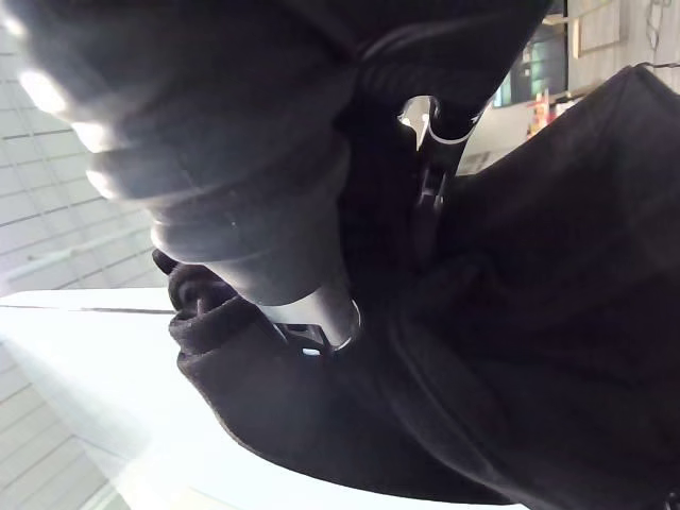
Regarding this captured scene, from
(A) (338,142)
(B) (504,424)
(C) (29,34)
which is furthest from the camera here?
(B) (504,424)

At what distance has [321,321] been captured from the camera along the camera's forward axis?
80 mm

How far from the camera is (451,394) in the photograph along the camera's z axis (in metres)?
0.081

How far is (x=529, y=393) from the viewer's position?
0.086 m

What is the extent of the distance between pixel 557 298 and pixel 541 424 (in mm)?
38

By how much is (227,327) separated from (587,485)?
0.097 meters

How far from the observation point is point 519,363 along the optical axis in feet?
0.297

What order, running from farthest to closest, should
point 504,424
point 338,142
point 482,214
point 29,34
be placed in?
1. point 482,214
2. point 504,424
3. point 338,142
4. point 29,34

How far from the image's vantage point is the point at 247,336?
9.4 cm

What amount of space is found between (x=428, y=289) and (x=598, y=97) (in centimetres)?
8.9

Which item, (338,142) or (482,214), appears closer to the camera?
(338,142)

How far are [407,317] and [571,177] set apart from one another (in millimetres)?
71

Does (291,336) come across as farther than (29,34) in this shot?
Yes

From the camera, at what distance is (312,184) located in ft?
0.183

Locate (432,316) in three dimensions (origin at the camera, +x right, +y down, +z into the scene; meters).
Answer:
(0.029, 0.014, 0.091)

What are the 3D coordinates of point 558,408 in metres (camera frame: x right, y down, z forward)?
(0.059, 0.037, 0.084)

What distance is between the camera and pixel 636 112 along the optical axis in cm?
9.4

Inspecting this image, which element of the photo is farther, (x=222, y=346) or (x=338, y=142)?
(x=222, y=346)

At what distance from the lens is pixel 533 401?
3.33 inches

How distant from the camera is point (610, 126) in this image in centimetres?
9.7

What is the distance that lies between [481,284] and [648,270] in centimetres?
4.6

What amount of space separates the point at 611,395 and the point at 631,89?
95 millimetres

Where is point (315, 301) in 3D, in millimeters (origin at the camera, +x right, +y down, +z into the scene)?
(-4, 8, 73)
